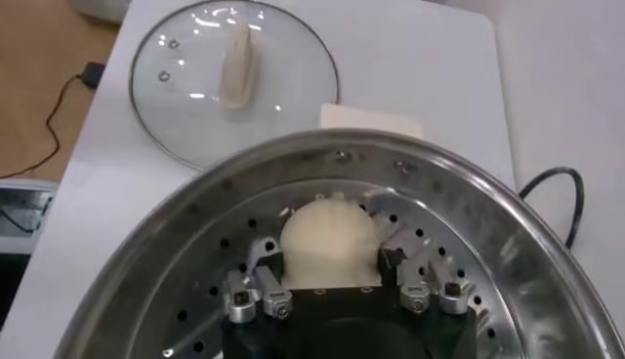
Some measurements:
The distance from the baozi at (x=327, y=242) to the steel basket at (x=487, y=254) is 117 mm.
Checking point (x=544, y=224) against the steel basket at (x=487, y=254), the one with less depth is point (x=544, y=224).
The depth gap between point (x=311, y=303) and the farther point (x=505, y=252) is 67 mm.
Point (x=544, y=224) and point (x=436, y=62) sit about 391 mm from each other.
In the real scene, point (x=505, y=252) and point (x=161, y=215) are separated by 238 mm, point to point.
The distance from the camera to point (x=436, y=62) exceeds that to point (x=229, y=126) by 84 mm.
